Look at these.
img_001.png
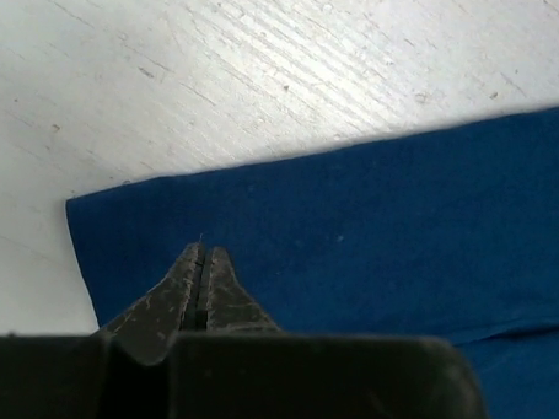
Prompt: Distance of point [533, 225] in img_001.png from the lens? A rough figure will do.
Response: About 23 centimetres

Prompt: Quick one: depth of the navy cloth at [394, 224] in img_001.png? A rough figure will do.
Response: About 21 centimetres

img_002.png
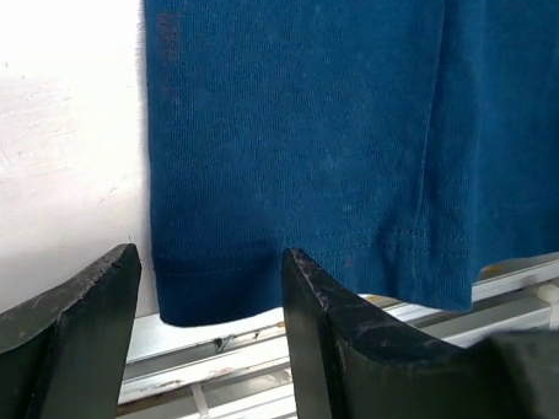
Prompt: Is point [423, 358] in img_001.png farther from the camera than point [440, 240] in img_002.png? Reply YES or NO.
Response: NO

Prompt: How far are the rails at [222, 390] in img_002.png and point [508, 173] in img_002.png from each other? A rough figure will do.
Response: About 13 centimetres

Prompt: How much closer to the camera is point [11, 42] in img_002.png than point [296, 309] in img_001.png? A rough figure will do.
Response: 10 centimetres

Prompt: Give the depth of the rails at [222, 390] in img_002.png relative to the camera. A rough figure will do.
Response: About 18 centimetres

